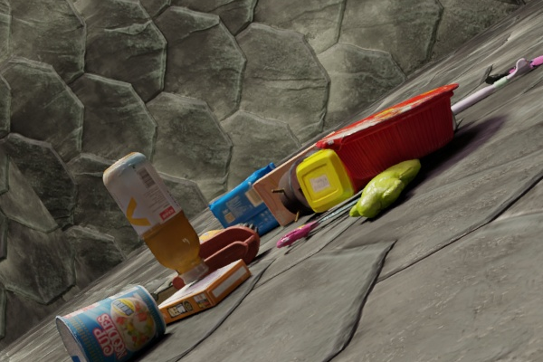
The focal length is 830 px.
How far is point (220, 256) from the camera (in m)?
1.153
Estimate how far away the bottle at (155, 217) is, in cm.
111.9
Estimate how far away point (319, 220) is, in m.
1.069
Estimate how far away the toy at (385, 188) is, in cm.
93.2
